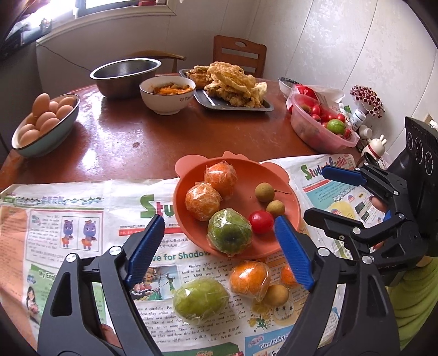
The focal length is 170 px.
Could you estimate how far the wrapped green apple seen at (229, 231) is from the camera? About 140 mm.
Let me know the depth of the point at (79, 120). About 260 mm.
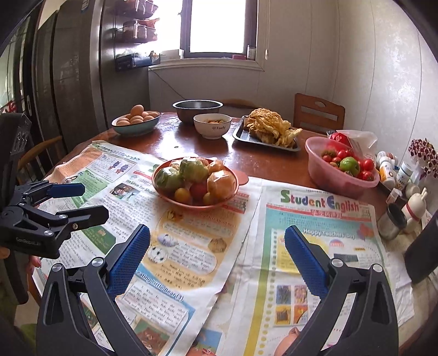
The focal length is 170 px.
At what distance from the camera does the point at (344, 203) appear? About 262 mm.
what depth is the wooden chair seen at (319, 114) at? About 988 mm.
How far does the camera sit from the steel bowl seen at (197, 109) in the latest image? About 518 mm.
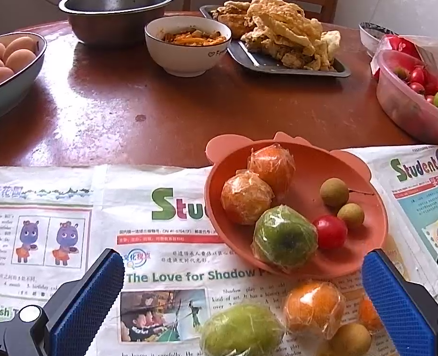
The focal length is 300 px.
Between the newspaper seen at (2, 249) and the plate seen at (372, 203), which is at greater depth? The plate.
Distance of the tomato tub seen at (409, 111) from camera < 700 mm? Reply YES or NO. YES.
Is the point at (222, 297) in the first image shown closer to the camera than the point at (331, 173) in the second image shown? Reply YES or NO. YES.
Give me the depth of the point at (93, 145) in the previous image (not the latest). About 424 mm.
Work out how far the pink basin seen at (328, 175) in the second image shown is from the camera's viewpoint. About 281 mm.
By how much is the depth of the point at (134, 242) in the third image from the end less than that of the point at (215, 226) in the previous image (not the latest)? 159 mm.
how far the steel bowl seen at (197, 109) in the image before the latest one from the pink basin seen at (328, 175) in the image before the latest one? About 434 mm.
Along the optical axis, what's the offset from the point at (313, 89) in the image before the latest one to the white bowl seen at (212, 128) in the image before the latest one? About -590 mm.
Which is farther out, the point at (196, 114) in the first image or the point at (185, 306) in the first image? The point at (196, 114) in the first image.
